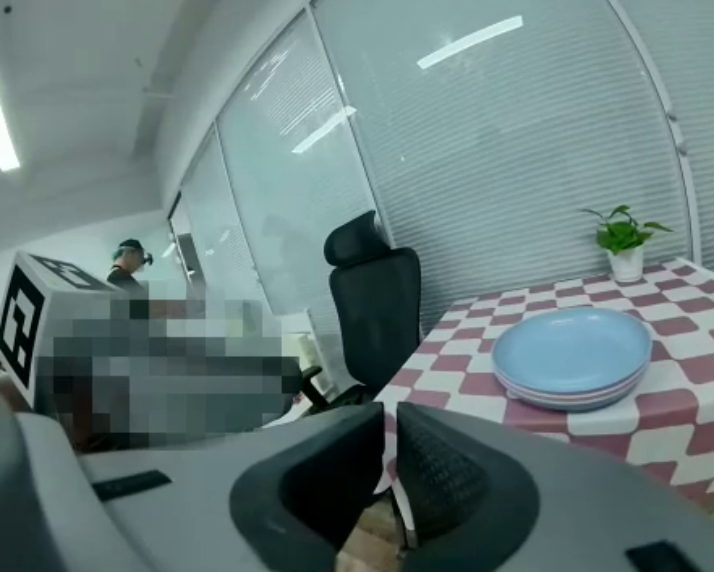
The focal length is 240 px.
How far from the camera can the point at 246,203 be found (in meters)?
1.585

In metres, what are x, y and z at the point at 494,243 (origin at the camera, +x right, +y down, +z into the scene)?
(0.483, -0.150, 0.770)

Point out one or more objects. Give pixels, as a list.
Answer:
- small potted plant (624, 243)

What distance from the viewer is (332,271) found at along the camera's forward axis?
116.4cm

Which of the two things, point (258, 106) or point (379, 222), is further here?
point (258, 106)

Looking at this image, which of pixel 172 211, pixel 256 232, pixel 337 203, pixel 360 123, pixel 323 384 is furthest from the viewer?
pixel 172 211

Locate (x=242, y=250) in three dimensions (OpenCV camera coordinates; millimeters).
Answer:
(-877, -266, 1789)

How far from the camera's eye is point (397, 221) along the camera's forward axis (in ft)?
3.219

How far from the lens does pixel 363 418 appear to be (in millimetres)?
94

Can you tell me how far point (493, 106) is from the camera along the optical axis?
0.623m

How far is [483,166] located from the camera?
0.713 metres

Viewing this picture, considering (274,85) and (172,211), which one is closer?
(274,85)

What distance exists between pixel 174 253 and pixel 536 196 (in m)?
3.834

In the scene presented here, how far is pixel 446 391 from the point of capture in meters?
0.401

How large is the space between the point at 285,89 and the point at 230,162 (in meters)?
0.738

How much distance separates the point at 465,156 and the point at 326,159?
645 millimetres

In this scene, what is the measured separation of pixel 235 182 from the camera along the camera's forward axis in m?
1.615

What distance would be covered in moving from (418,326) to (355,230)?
0.435m
